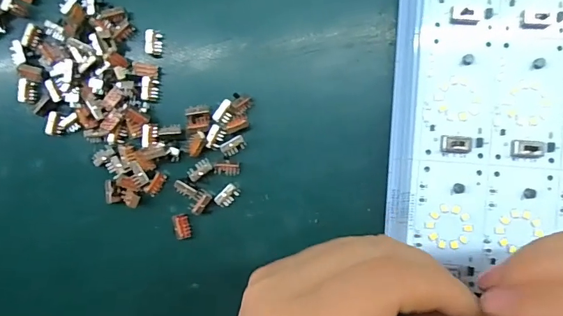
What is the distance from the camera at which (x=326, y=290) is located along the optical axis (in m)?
0.13

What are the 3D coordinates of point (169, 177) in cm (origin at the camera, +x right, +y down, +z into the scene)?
(-6.3, 1.1, 23.9)

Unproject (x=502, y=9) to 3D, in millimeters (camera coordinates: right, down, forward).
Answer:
(103, -70, 199)

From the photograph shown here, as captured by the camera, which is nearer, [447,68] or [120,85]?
[447,68]

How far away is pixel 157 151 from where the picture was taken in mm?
237

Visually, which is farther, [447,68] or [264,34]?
[264,34]

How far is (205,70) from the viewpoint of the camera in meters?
0.24

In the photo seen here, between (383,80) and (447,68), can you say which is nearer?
(447,68)

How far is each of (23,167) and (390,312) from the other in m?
0.22

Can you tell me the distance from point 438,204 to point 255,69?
119 millimetres

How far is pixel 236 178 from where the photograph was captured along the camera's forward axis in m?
0.24

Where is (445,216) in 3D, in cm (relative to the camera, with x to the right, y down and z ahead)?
(7.7, 2.7, 20.1)

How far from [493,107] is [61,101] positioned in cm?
22.7

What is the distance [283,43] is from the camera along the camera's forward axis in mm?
238

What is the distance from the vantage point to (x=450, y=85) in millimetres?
201

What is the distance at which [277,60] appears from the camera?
0.24 metres

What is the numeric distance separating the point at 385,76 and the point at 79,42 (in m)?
0.17

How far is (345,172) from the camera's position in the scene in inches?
9.38

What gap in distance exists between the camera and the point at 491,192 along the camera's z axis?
0.656ft

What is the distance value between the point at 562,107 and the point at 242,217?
0.552ft

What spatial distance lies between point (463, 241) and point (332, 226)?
2.65 inches
